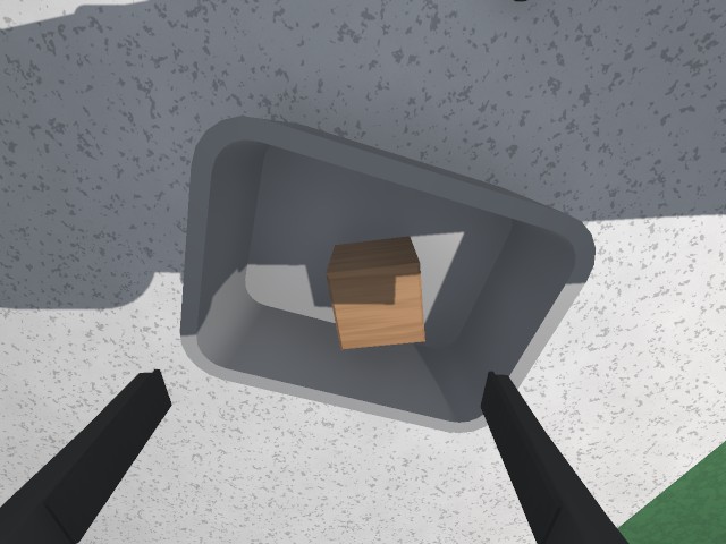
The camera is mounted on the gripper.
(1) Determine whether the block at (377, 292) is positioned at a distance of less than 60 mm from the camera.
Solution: no
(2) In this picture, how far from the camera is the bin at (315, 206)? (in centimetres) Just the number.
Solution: 16.7
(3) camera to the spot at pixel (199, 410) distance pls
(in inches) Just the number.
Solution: 9.1
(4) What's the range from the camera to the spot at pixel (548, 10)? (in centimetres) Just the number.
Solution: 13.5
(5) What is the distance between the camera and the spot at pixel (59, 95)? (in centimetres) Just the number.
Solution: 15.2
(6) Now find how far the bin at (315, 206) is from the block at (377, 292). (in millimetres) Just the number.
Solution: 60
